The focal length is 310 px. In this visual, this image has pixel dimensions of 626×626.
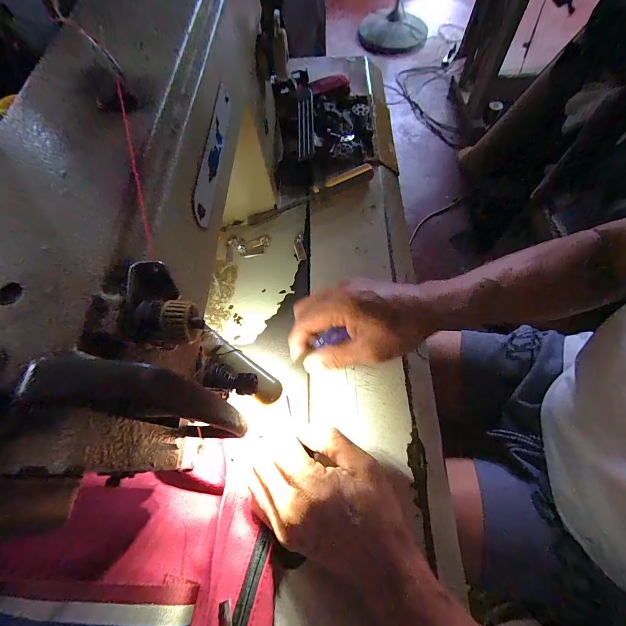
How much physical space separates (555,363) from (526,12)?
1.609 metres

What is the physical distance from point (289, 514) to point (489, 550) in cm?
30.2

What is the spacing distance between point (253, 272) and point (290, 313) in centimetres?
7.0

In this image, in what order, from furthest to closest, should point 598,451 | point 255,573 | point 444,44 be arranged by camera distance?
1. point 444,44
2. point 598,451
3. point 255,573

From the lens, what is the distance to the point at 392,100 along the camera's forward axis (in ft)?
5.517

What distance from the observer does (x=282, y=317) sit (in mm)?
334

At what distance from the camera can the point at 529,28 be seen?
1.347 meters

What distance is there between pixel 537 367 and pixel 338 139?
0.423 m

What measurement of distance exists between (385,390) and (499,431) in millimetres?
244

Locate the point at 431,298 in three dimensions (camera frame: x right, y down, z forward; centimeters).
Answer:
(9.8, -1.2, 25.8)

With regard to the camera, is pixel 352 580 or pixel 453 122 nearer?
pixel 352 580

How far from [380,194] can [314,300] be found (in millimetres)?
210

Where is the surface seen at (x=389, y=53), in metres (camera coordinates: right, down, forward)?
(0.447, -1.526, 1.834)

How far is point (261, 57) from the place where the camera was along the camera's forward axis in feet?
1.042

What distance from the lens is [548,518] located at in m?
0.359

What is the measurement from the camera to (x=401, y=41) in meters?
1.905

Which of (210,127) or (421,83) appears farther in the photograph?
(421,83)

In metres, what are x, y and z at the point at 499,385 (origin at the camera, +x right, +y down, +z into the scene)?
(0.265, 0.103, 0.443)

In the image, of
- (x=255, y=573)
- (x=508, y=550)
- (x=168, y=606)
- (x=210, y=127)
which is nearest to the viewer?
(x=210, y=127)

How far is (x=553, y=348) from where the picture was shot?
1.449 ft

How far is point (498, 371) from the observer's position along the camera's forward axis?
1.468 feet

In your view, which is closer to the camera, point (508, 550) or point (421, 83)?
point (508, 550)

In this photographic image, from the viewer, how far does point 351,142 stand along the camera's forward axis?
433 millimetres
